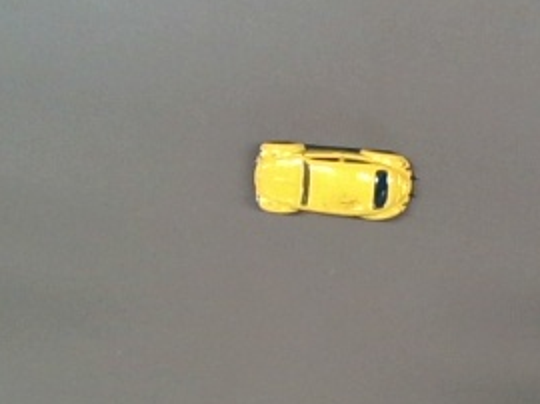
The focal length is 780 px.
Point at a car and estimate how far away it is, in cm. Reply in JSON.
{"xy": [335, 183], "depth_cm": 50.4}
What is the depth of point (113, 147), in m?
0.54
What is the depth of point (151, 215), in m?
0.55
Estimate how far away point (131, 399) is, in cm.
57.4
